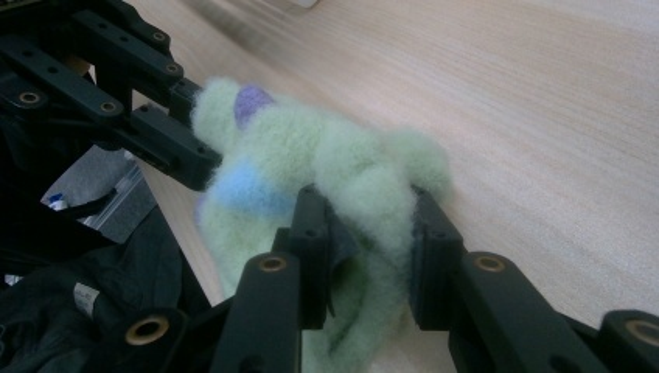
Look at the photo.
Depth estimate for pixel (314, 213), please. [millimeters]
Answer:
79 millimeters
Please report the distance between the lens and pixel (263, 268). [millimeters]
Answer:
66 millimeters
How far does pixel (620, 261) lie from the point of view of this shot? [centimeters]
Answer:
9.6 centimeters
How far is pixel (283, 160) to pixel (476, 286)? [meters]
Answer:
0.054 meters
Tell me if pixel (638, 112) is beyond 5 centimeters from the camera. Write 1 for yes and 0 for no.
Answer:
1
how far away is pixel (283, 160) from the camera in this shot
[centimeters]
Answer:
9.0 centimeters
